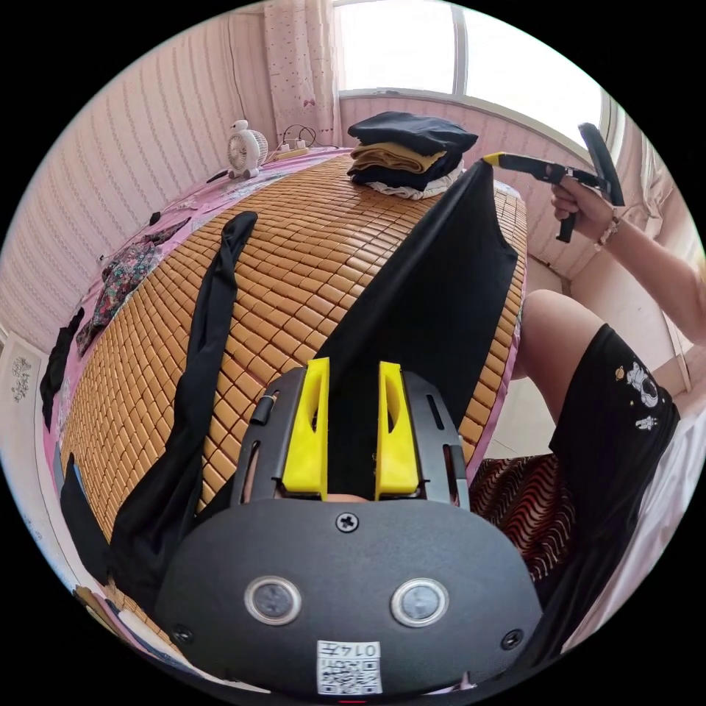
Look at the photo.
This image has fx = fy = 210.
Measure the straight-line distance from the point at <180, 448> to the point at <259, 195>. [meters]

~0.845 m

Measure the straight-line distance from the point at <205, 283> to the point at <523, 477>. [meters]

~0.820 m

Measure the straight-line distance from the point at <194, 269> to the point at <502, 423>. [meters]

~1.366 m

